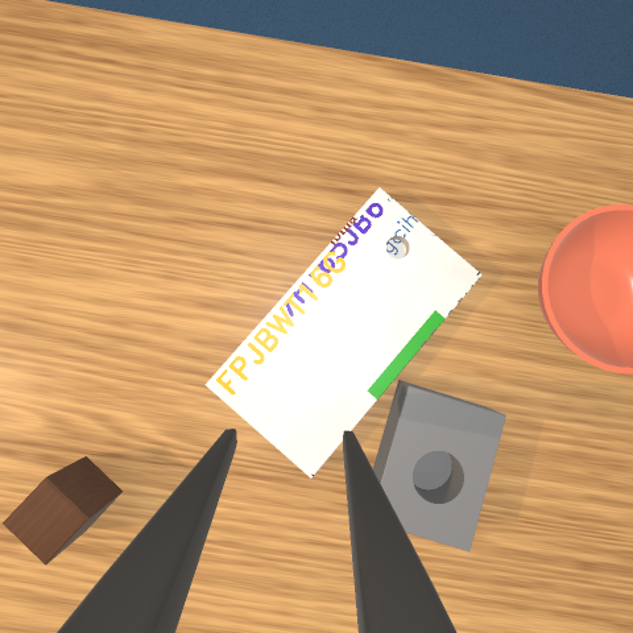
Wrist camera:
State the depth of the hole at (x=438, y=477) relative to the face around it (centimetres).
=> About 1.5 cm
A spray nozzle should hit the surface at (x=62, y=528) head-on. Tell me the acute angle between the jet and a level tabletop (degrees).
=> About 90 deg
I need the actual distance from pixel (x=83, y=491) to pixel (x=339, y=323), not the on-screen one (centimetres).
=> About 15.2 cm
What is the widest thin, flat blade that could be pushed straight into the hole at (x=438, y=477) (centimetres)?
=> About 2.6 cm
